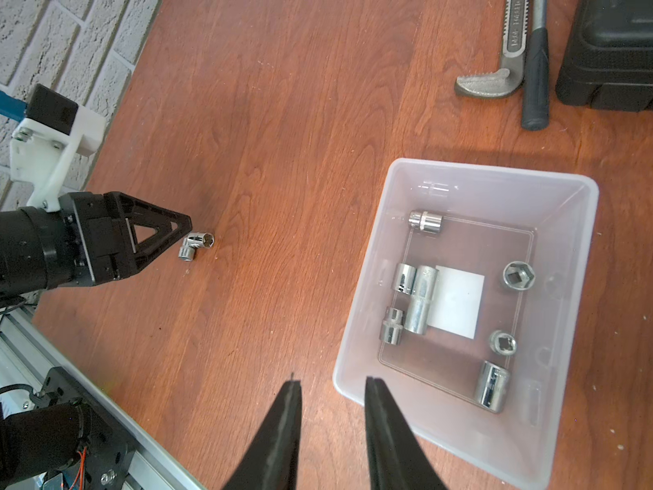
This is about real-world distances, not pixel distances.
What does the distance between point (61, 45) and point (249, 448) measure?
75.0cm

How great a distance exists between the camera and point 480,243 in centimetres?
21.3

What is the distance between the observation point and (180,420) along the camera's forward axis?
30.1 cm

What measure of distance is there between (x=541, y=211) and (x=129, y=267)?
0.320 m

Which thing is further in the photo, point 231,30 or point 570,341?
point 231,30

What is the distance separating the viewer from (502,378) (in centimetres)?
17.8

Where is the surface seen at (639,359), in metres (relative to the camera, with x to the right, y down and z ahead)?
(0.195, 0.066, 0.165)

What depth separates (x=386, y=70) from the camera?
291 millimetres

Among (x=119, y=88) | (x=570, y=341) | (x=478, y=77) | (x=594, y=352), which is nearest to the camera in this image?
(x=570, y=341)

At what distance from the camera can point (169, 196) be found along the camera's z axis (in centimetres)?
40.3

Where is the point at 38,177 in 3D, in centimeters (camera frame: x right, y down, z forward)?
(-22.3, -4.9, 22.0)

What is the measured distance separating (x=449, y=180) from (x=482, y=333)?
4.24 inches

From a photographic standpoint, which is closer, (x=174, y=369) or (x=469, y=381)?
(x=469, y=381)

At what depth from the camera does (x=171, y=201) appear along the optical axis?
0.398 m

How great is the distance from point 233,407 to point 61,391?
276 millimetres

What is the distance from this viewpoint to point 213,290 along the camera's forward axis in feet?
1.064

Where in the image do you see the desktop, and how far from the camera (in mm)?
(274,127), 347 mm

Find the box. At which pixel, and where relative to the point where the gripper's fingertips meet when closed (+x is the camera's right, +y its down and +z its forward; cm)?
(583, 199), offset (13.2, -7.1, 4.4)

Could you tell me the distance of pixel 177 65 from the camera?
0.485m
